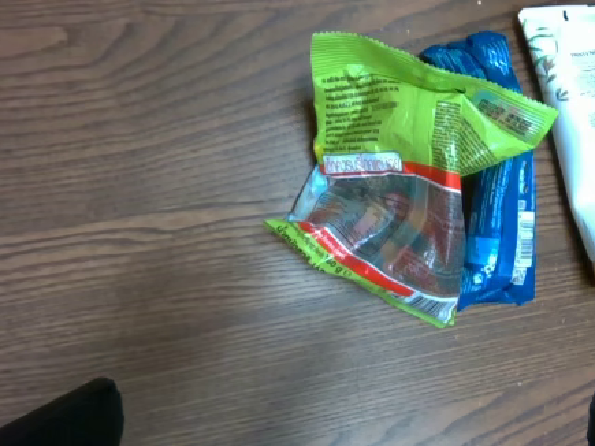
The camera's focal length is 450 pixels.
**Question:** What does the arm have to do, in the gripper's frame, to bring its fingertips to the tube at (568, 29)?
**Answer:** Go 15.8cm right, 7.4cm up and 28.3cm forward.

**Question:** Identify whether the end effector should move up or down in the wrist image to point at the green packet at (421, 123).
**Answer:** Up, in the image.

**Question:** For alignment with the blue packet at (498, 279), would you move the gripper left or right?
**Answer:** I'm going with right.

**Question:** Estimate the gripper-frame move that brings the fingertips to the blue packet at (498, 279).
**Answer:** It's 9.7cm right, 7.3cm down and 17.9cm forward in the gripper's frame.

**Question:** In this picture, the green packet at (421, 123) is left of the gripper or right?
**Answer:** Right, judging by the image.

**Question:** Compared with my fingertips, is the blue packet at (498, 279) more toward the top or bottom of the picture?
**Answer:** The blue packet at (498, 279) is nearer the top of the picture than the fingertips.

